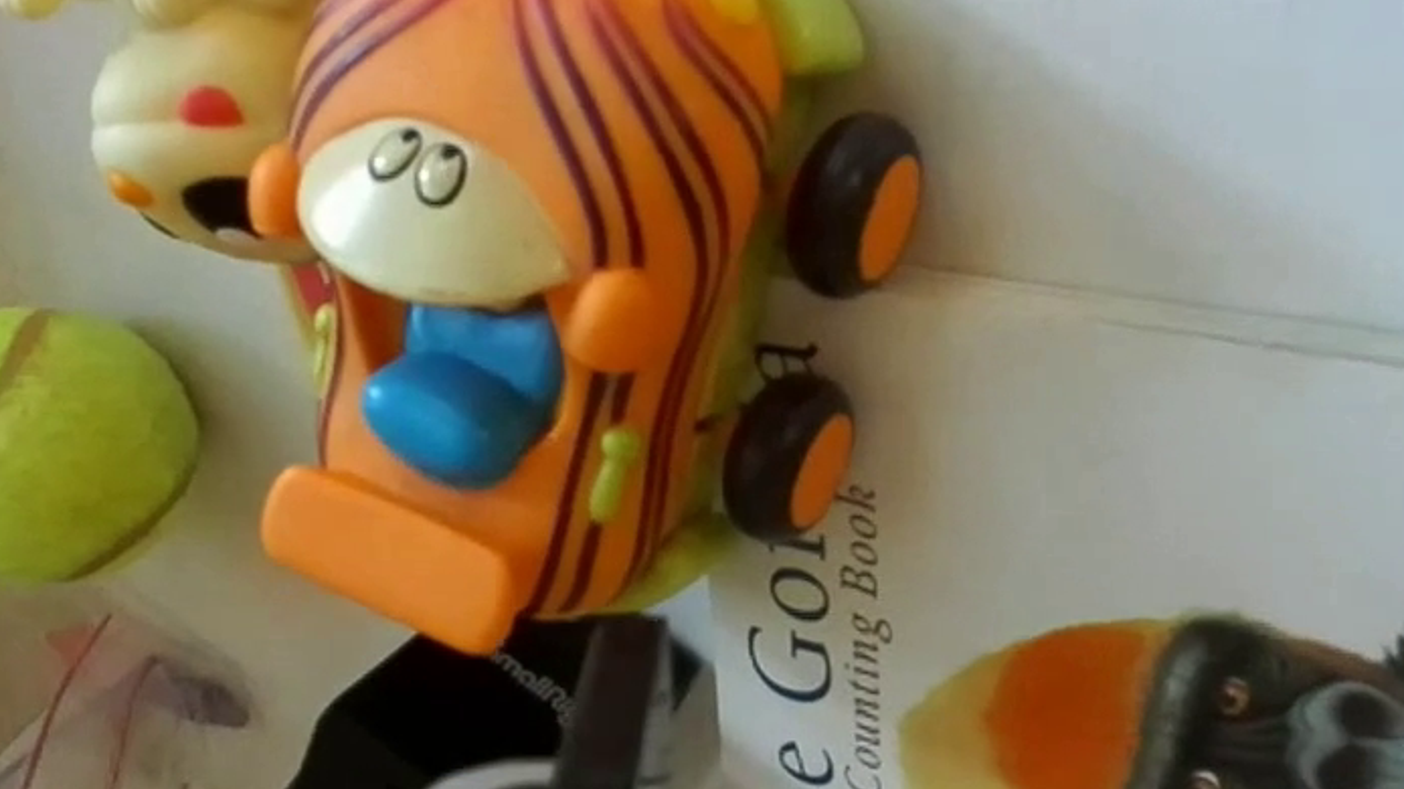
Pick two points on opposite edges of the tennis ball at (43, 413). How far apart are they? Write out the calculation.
Actual size ≈ 6.2 cm
Edges: (43, 310), (43, 583)
Size in pixels = 583 - 310 = 273 px
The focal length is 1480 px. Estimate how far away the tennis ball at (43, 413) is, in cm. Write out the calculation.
Depth = focal length * actual size / size in pixels = 1480 * 6.2 / 273 = 33.6 cm
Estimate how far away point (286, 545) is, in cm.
24.4
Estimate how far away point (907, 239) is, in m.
0.244
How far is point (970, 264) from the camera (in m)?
0.251
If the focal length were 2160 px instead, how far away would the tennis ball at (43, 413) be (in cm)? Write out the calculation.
Depth = focal length * actual size / size in pixels = 2160 * 6.2 / 273 = 49.1 cm
